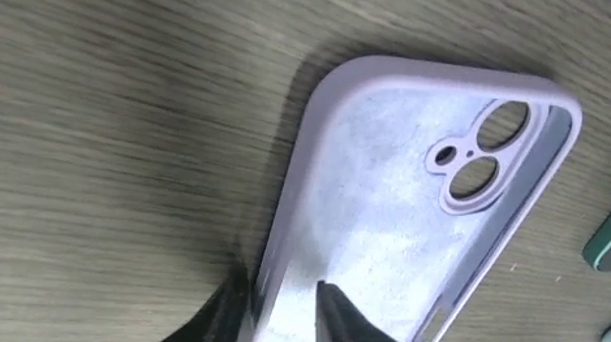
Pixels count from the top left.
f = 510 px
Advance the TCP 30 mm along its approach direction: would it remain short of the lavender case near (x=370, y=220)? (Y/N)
N.
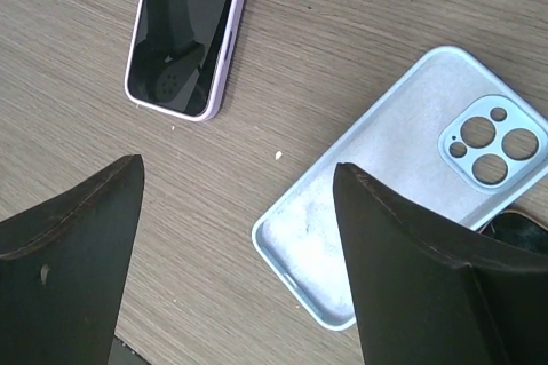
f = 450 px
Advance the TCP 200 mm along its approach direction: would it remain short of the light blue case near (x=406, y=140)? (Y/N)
N.
